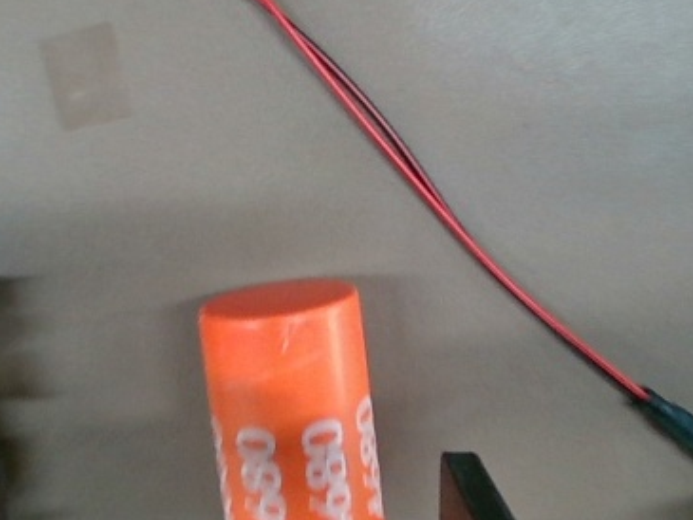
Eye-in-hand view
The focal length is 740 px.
The orange cylinder, left or right of the fingertips, and how much? It comes to 16 mm right.
Along the direction of approach, how far does the orange cylinder lie ahead of the tips? 24 mm or so.
